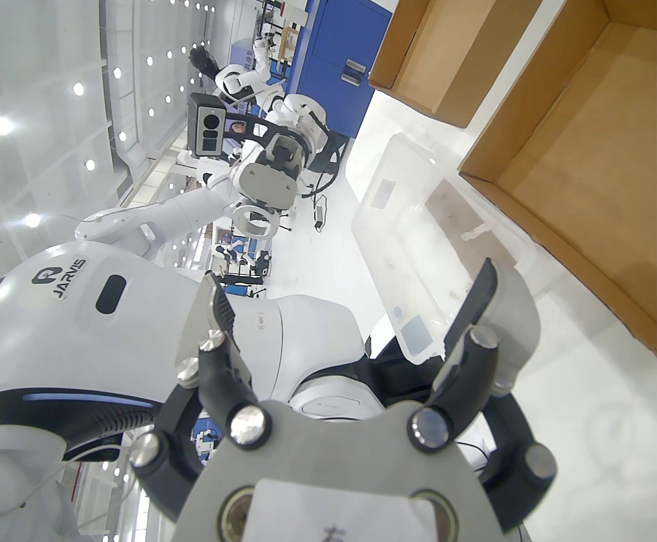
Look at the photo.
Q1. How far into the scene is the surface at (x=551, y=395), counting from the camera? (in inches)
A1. 9.7in from the camera.

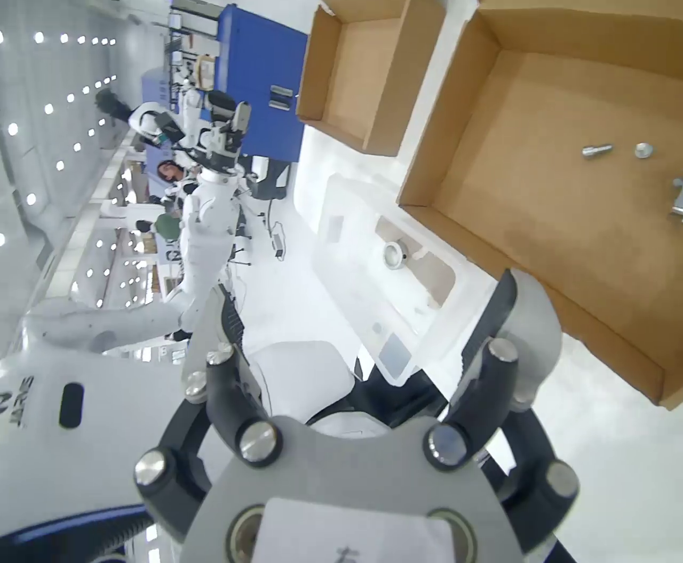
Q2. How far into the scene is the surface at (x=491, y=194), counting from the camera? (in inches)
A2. 12.1in from the camera.

